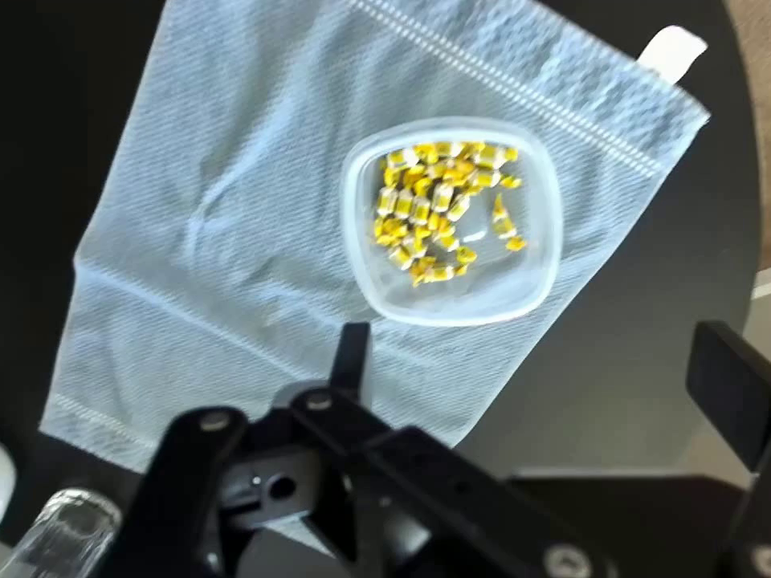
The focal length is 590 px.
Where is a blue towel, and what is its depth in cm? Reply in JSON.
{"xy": [269, 209], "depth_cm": 53.3}
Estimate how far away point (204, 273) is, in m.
0.567
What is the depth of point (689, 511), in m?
0.090
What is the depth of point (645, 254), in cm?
52.8
